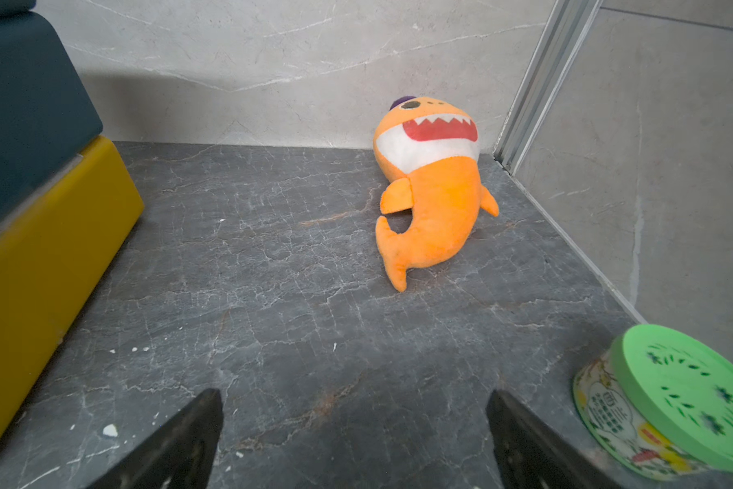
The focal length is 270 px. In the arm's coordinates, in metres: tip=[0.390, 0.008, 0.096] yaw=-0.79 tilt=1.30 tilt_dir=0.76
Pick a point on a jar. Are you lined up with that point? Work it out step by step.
Jar: pixel (676, 402)
Where the gripper would land if lowered straight down: (356, 468)
Gap right in the picture ≈ 0.163 m
Gap up in the picture ≈ 0.021 m
Picture right, in the arm's axes = (cos(yaw), sin(yaw)) = (cos(-0.79), sin(-0.79)) = (0.704, -0.710)
Picture up, in the arm's axes = (-sin(yaw), cos(yaw)) = (0.710, 0.704)
Move = gap right · picture right + gap up · picture up = 0.163 · (0.704, -0.710) + 0.021 · (0.710, 0.704) = (0.130, -0.101) m
Target = tip + move = (0.390, 0.008) + (0.130, -0.101) = (0.520, -0.093) m
Length of the move = √(0.130² + (-0.101)²) = 0.165 m
Lined up (within 0.02 m)? 0.165 ≥ 0.02, so no
